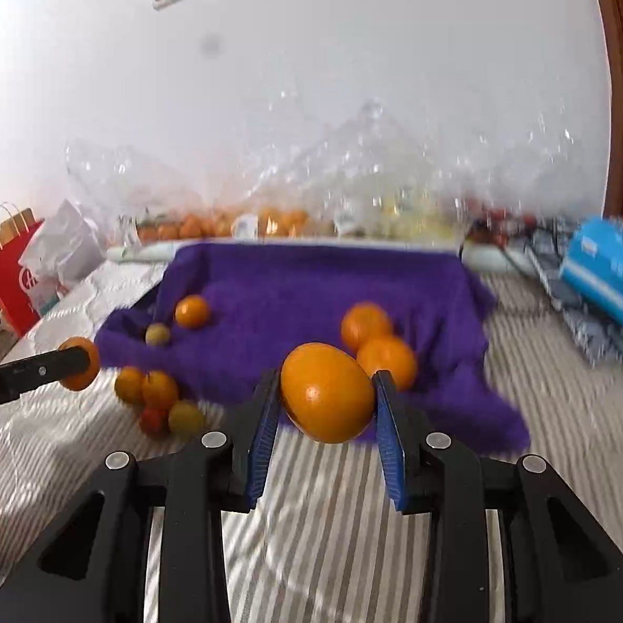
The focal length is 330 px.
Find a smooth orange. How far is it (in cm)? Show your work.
Location: (327, 393)
Edges: (293, 421), (357, 364)
Span in the image = sqrt((357 - 293)^2 + (421 - 364)^2) = 86 px
Real span ≈ 2.9 cm
Depth = focal length * real span / span in the image = 330 * 2.9 / 86 = 11.1 cm
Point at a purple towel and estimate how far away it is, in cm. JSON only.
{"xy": [274, 297], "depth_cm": 34.9}
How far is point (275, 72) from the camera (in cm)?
42.9
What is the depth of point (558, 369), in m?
0.22
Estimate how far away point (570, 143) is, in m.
0.39
